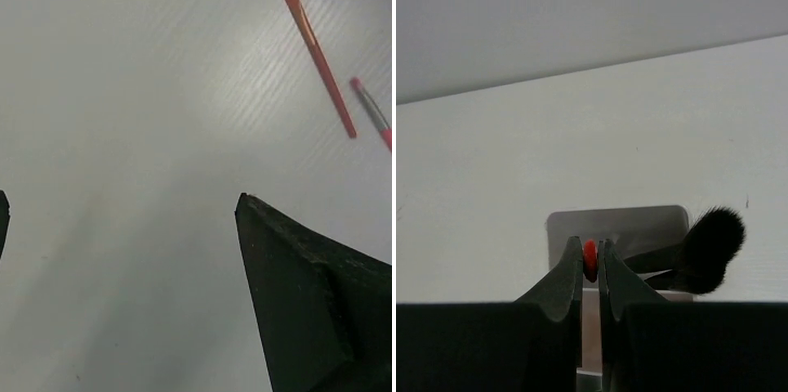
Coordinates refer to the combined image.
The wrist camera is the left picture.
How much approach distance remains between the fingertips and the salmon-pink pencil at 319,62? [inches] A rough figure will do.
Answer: 6
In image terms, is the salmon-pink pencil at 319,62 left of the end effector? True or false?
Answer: false
